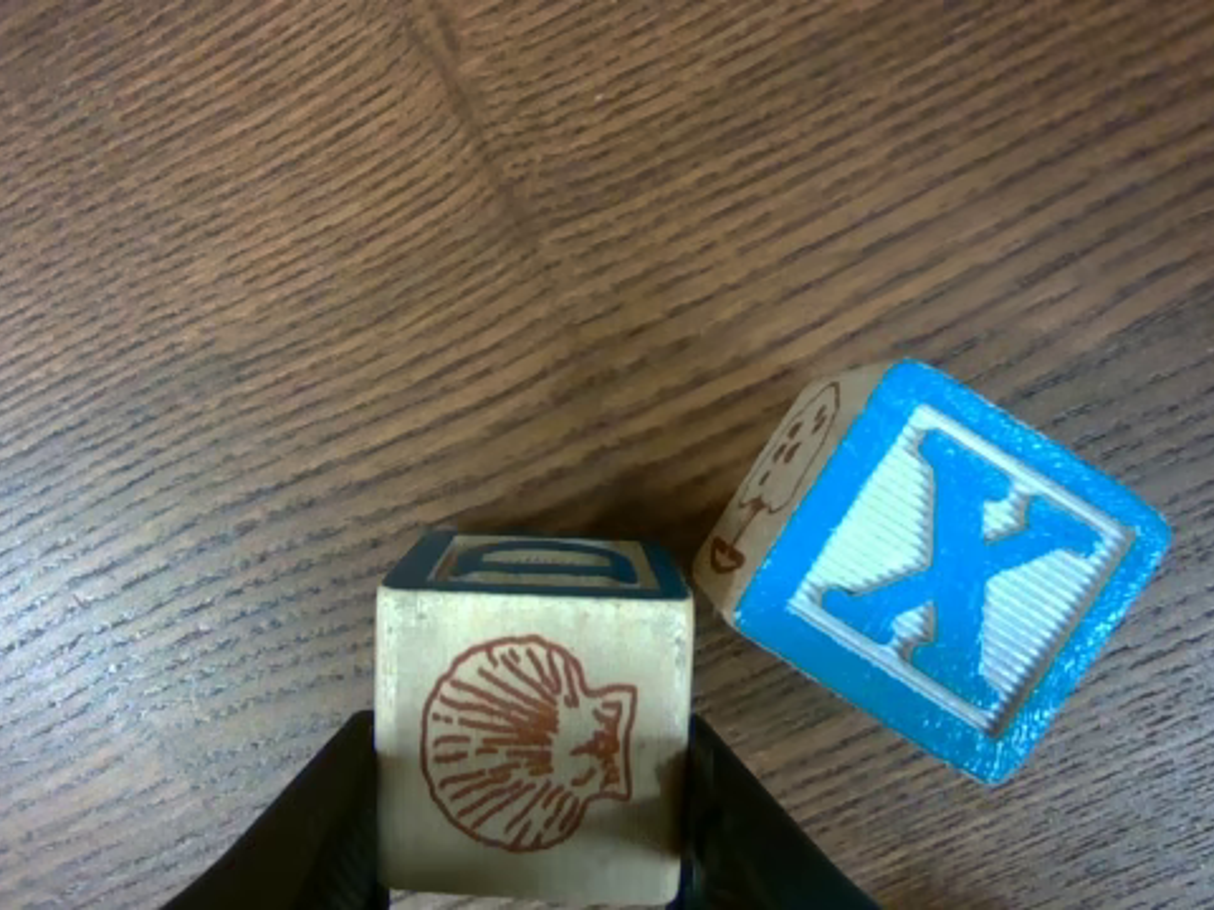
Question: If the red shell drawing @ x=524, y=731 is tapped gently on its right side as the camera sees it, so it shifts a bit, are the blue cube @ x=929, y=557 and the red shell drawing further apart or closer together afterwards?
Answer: Further apart

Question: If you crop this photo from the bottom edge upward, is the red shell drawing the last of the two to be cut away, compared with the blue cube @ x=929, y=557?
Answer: No

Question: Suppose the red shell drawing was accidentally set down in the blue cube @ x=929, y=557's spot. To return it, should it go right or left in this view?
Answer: Left

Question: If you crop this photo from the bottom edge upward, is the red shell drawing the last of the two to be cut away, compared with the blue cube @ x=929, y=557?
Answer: No

